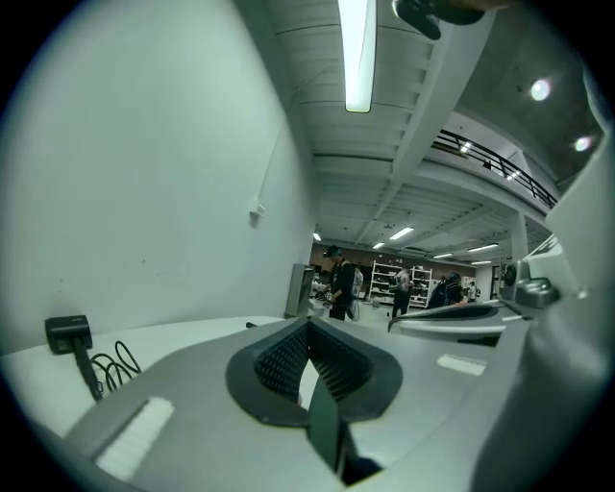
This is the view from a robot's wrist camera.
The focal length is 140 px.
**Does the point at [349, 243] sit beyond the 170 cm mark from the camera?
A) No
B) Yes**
B

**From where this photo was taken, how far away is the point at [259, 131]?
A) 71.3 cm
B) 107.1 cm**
A

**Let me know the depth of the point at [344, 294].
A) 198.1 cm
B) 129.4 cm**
A

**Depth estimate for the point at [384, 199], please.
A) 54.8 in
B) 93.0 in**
B

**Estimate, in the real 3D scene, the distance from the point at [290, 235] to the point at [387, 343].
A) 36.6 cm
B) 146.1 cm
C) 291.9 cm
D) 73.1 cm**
B

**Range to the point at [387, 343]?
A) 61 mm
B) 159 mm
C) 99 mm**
A

